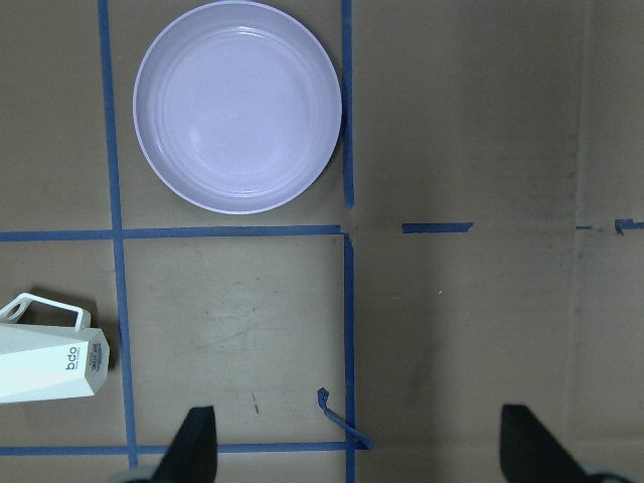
camera-to-spot at pixel (263, 216) distance = 48.1 cm.
the spot at pixel (474, 175) to the spot at pixel (240, 211) straight line = 23.9 cm.
lens-to-spot at pixel (474, 175) distance = 47.7 cm.
distance from the spot at pixel (63, 220) to the spot at pixel (274, 265) = 22.2 cm.
depth reading for the spot at pixel (19, 130) = 46.9 cm.
